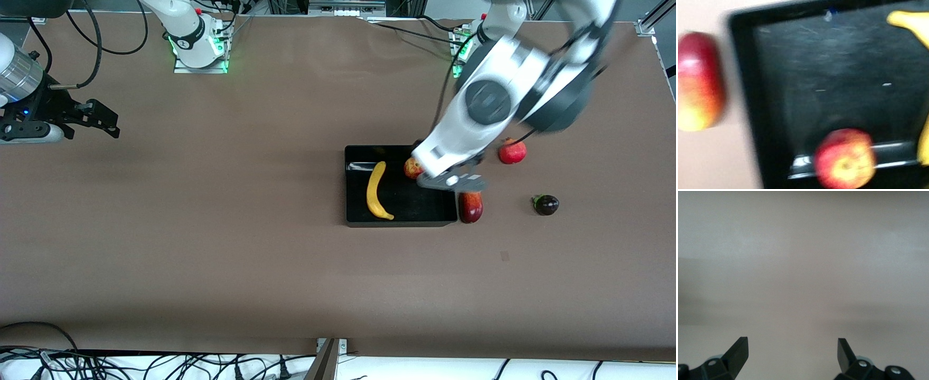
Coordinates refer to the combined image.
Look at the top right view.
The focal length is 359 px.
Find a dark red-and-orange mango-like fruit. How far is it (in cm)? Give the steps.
Position in the image: (695, 82)
Edges: (685, 34), (704, 128)
Span in pixels = sqrt((704 - 685)^2 + (128 - 34)^2) = 96 px
True span ≈ 11.4 cm
Depth = focal length * true span / span in pixels = 359 * 11.4 / 96 = 42.6 cm
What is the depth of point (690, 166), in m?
0.499
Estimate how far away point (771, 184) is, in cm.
42.3
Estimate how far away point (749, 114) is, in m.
0.382
